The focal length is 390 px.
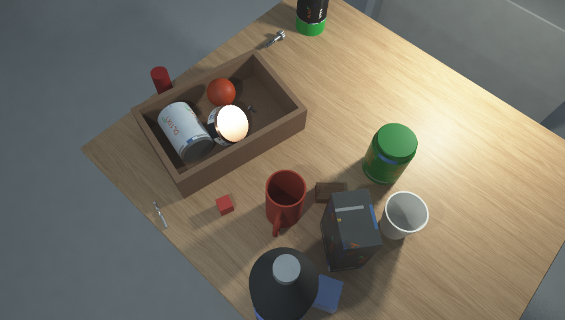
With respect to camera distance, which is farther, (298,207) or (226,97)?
(226,97)

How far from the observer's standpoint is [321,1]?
913 mm

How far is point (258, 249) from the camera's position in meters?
0.744

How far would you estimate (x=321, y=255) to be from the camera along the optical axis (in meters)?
0.743

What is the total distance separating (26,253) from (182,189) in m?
1.080

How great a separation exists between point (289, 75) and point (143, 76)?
3.794 ft

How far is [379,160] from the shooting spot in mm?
740

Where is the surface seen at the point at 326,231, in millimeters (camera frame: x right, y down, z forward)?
(80, 129, 705)

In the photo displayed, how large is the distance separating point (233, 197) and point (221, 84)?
0.233m

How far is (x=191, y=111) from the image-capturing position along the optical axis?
0.812 m

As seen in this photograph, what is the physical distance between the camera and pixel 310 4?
91.8cm

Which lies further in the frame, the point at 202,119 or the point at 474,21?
the point at 474,21

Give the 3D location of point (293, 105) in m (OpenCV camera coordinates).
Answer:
(0.023, -0.114, 0.826)

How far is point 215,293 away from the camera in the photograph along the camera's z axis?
1414 mm

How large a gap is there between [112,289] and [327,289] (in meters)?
1.037

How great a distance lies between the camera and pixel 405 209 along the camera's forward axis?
29.81 inches
